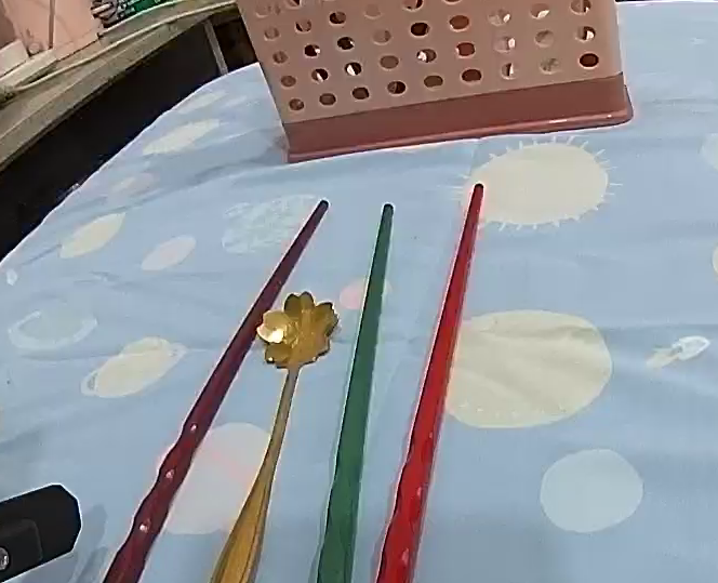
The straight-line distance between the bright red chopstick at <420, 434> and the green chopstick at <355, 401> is 27 mm.
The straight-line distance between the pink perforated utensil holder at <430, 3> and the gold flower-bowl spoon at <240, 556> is 255 mm.
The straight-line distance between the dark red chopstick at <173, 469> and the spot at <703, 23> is 484 mm.
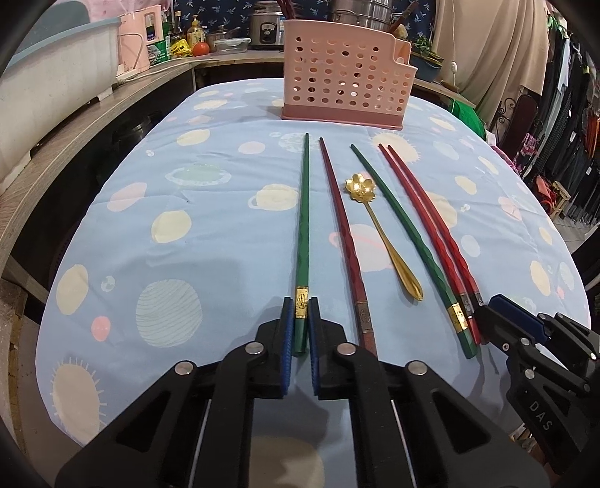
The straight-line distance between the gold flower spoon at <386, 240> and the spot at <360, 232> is 21 mm.
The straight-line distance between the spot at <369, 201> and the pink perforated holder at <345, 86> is 178 mm.
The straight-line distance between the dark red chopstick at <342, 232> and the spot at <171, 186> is 163 mm.
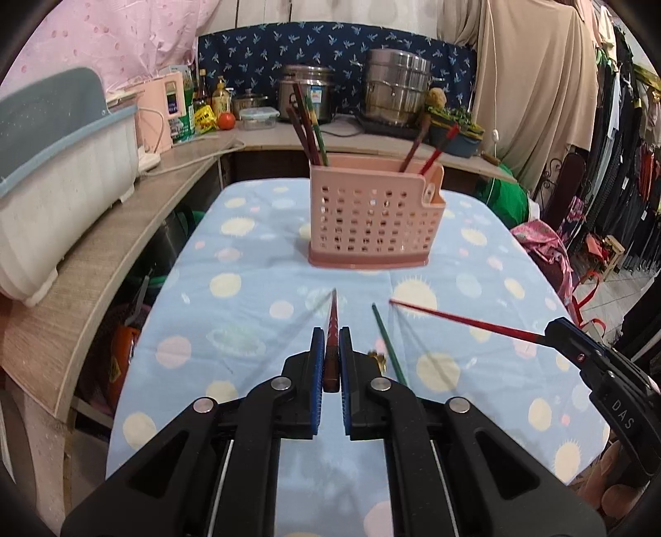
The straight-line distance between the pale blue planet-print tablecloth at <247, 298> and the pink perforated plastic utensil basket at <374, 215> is 192 mm.
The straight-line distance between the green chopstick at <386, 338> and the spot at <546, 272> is 1128 mm.
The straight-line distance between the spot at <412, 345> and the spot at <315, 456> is 165 mm.
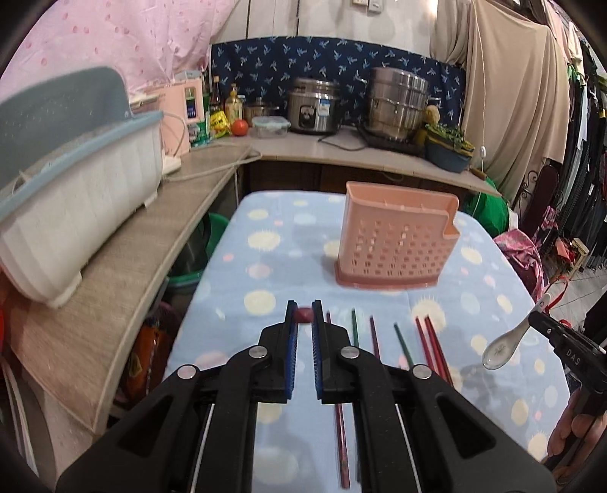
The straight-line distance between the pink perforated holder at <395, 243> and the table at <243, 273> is 237 mm.
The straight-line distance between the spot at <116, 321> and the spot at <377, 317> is 347 mm.
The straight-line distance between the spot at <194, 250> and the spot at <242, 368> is 644 mm.
